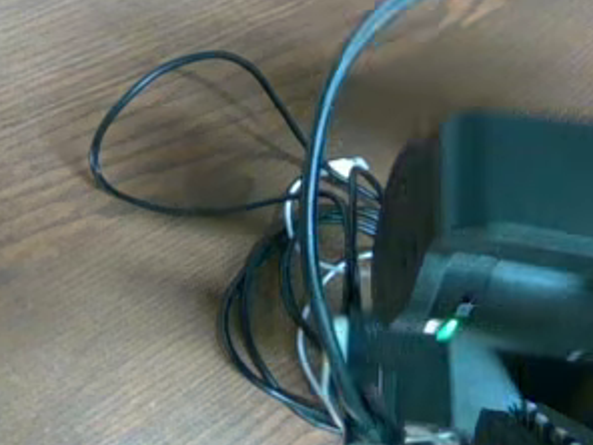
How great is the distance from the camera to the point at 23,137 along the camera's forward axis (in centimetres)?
39.5

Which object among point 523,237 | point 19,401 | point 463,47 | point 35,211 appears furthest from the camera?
point 463,47

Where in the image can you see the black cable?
(97, 151)

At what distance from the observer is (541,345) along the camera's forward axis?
20.0 cm

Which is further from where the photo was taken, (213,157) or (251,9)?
(251,9)

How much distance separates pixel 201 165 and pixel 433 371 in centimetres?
22.7

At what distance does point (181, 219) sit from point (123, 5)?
175mm

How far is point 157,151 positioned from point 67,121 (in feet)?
0.206

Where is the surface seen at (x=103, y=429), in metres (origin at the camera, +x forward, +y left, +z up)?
(0.345, 0.106, -0.114)

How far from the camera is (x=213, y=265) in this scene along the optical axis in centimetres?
40.7

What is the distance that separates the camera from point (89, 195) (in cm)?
39.6

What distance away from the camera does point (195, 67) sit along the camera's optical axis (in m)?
0.463

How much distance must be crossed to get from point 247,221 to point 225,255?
0.029m

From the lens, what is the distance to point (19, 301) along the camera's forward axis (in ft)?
1.163

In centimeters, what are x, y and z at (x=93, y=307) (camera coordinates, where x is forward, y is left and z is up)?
(36.9, 11.9, -5.0)

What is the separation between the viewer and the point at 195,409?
1.208 feet

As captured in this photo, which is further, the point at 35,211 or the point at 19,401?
the point at 35,211

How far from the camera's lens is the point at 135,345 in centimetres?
37.0
